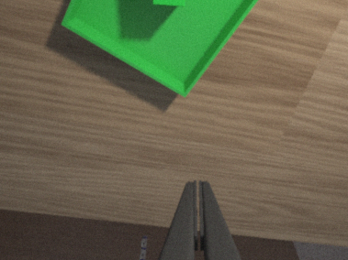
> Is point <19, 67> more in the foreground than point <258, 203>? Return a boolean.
true
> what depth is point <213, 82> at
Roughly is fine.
14in
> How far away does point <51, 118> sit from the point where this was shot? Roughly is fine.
15in
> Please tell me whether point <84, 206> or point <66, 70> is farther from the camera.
point <84, 206>
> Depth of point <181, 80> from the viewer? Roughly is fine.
13in
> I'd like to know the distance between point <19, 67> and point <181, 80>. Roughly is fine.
8in
